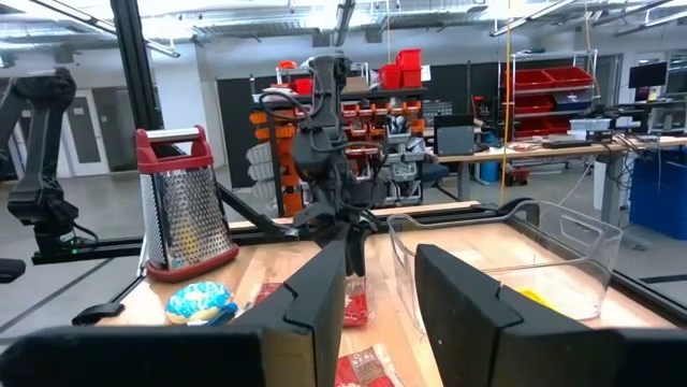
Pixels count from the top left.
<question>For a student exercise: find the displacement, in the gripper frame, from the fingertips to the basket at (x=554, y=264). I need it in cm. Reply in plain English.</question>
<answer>To get to the basket at (x=554, y=264): 22.1 cm to the right, 15.0 cm down and 23.5 cm forward.</answer>
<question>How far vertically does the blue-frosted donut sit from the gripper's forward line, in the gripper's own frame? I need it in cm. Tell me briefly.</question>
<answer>24.5 cm down in the tool frame.</answer>
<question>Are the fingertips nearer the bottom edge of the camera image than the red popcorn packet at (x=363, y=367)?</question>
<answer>No.</answer>
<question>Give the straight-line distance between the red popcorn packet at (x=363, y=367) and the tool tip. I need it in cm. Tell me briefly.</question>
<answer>roughly 28.9 cm</answer>
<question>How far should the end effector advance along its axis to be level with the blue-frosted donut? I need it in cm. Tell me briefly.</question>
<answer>29.2 cm or so.</answer>
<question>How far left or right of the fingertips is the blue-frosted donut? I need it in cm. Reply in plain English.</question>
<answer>21.4 cm to the left to line up with the blue-frosted donut.</answer>
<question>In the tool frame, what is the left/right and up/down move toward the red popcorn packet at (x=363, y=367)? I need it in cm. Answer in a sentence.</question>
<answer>The in-plane displacement from the gripper axis to the red popcorn packet at (x=363, y=367) amounts to 0.7 cm to the right and 23.2 cm down.</answer>
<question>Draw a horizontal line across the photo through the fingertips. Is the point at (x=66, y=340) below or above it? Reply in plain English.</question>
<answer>In the photo, the point at (x=66, y=340) is below the fingertips.</answer>
